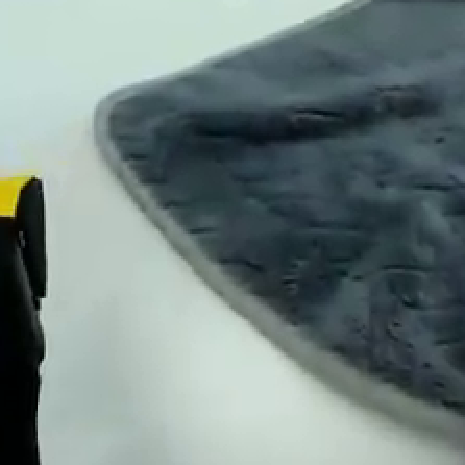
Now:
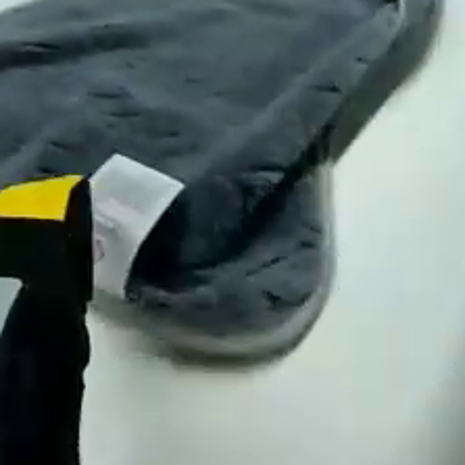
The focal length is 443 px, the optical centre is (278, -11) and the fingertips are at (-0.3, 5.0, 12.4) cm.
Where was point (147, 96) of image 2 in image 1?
out of view
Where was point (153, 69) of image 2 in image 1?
out of view
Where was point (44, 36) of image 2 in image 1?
[317, 100]
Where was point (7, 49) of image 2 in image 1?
[274, 116]
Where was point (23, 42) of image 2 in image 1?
[293, 108]
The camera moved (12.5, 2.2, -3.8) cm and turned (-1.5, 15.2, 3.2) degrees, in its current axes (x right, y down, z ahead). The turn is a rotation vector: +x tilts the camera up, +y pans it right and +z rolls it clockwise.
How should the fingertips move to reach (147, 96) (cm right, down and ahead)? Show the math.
In image 1: out of view, so can't triangulate
Estimated depth ≈ 24.1 cm
Right of the camera ≈ -7.6 cm
Down from the camera ≈ 6.2 cm
Offset = (right, down, depth) − fingertips = (-7.6, 6.2, 24.1) − (-0.3, 5.0, 12.4) = (-7.3, 1.2, 11.7) cm
Between the fingers? no
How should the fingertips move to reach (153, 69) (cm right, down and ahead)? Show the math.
In image 1: out of view, so can't triangulate
Estimated depth ≈ 26.7 cm
Right of the camera ≈ -7.9 cm
Down from the camera ≈ 5.1 cm
Offset = (right, down, depth) − fingertips = (-7.9, 5.1, 26.7) − (-0.3, 5.0, 12.4) = (-7.6, 0.1, 14.3) cm
Between the fingers? no
